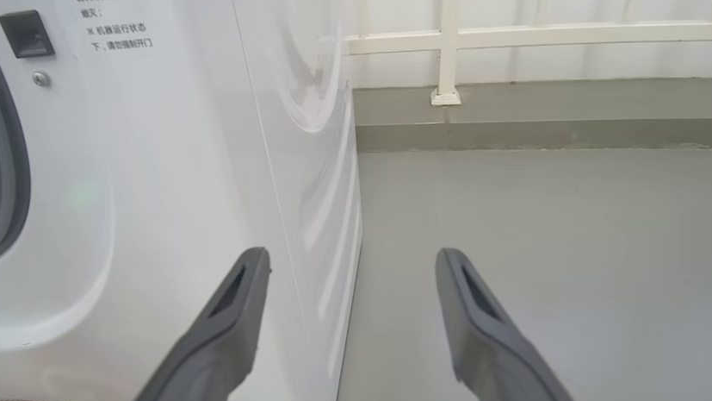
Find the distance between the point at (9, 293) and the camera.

33cm

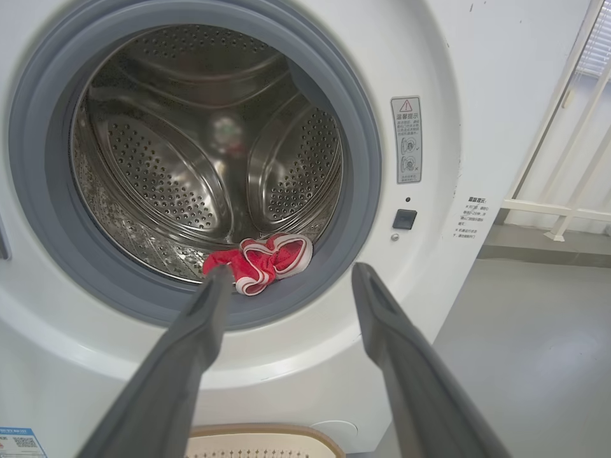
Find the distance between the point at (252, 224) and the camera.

71cm

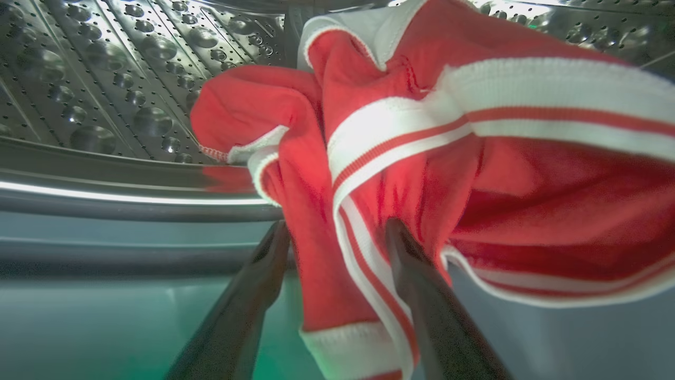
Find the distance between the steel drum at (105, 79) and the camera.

20cm

